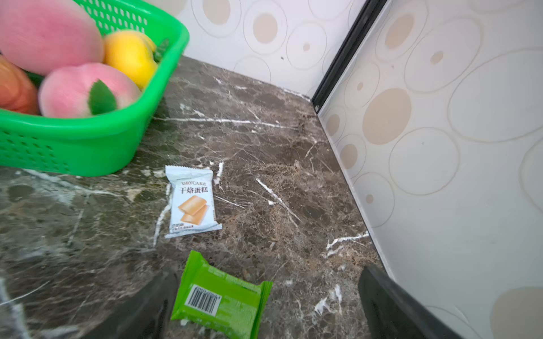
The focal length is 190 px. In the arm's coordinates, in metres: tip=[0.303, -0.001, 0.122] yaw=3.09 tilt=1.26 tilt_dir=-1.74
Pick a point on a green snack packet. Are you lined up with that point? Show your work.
Green snack packet: at (220, 302)
Where the gripper would land if lowered straight down: (230, 312)
Error right in the image: about -0.009 m
Error up in the image: about 0.006 m
Image right, in the arm's axes = (cos(yaw), sin(yaw)) = (cos(3.09), sin(3.09)) = (-0.999, 0.052)
Image up, in the arm's axes = (-sin(yaw), cos(yaw)) = (-0.052, -0.999)
Move = error right * image right + error up * image up = -0.009 * (-0.999, 0.052) + 0.006 * (-0.052, -0.999) = (0.009, -0.006) m
Goal = tip + move = (0.303, -0.001) + (0.009, -0.006) = (0.312, -0.007) m
Length of the move = sqrt(0.009^2 + (-0.006)^2) = 0.011 m
Lined up (within 0.02 m)? 0.011 < 0.02, so yes
